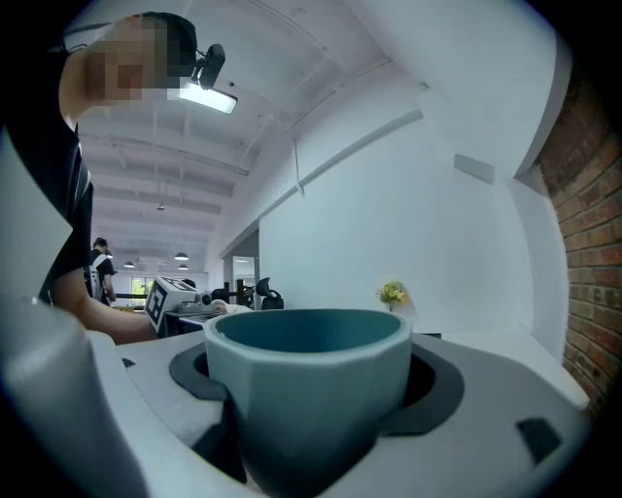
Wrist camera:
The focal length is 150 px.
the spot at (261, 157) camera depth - 90 in
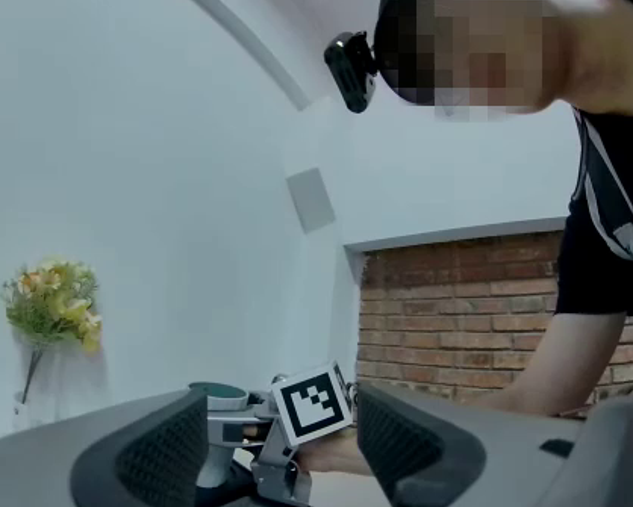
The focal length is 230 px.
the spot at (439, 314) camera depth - 30 in
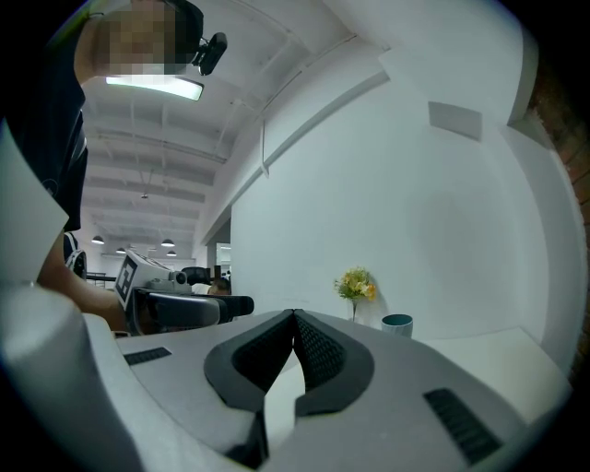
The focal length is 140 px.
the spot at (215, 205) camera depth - 107 in
